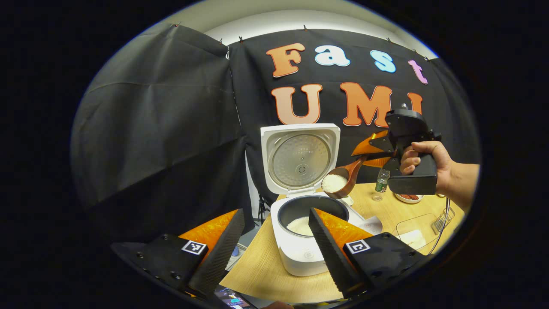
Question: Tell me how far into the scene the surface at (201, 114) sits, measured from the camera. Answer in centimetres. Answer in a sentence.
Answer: The surface at (201, 114) lies at roughly 60.8cm from the camera.

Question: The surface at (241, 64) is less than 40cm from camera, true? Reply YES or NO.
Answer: NO.

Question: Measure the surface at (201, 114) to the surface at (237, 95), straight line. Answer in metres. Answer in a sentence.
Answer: Taking depth into account, the surface at (201, 114) and the surface at (237, 95) are 0.393m apart.

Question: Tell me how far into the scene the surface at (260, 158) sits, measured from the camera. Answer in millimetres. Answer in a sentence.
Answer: Seen from the camera, the surface at (260, 158) lies at a depth of 1028mm.

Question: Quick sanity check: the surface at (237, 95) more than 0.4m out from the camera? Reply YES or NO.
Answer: YES.

